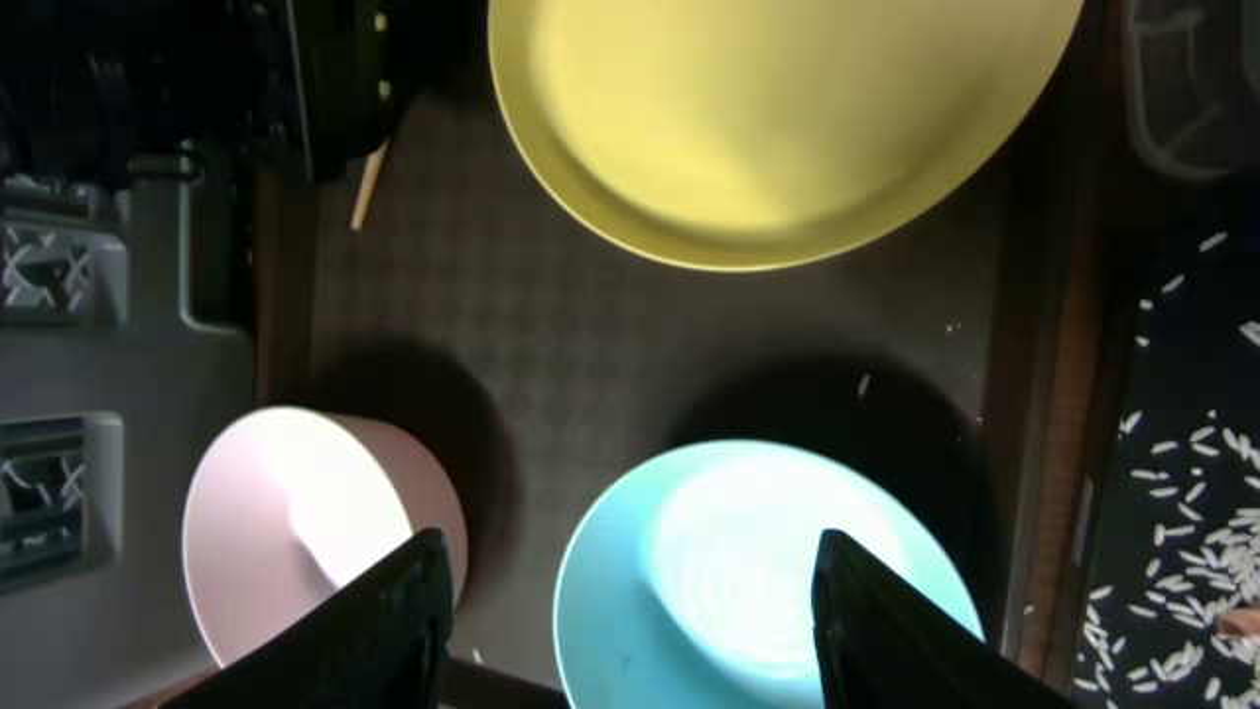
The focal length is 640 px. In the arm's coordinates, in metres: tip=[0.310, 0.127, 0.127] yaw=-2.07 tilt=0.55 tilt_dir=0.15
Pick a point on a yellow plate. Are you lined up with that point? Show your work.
Yellow plate: pixel (745, 130)
Where the gripper would land: (754, 458)
Error right in the picture ≈ -0.005 m
Error up in the picture ≈ 0.109 m
Picture right, in the arm's axes = (cos(yaw), sin(yaw)) = (cos(-2.07), sin(-2.07)) = (-0.479, -0.878)
Picture up, in the arm's axes = (-sin(yaw), cos(yaw)) = (0.878, -0.479)
Move = error right × picture right + error up × picture up = -0.005 × (-0.479, -0.878) + 0.109 × (0.878, -0.479) = (0.098, -0.048) m
Goal = tip + move = (0.310, 0.127) + (0.098, -0.048) = (0.408, 0.079) m
Distance to move = √(0.098² + (-0.048)²) = 0.109 m
Lined up (within 0.02 m)? 0.109 ≥ 0.02, so no
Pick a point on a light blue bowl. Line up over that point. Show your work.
Light blue bowl: pixel (636, 658)
Where the gripper would land: (754, 458)
Error right in the picture ≈ -0.038 m
Error up in the picture ≈ -0.070 m
Picture right, in the arm's axes = (cos(yaw), sin(yaw)) = (cos(-2.07), sin(-2.07)) = (-0.479, -0.878)
Picture up, in the arm's axes = (-sin(yaw), cos(yaw)) = (0.878, -0.479)
Move = error right × picture right + error up × picture up = -0.038 × (-0.479, -0.878) + (-0.070) × (0.878, -0.479) = (-0.043, 0.067) m
Goal = tip + move = (0.310, 0.127) + (-0.043, 0.067) = (0.267, 0.194) m
Distance to move = √((-0.043)² + 0.067²) = 0.080 m
Lined up to begin with (within 0.02 m)? 0.080 ≥ 0.02, so no
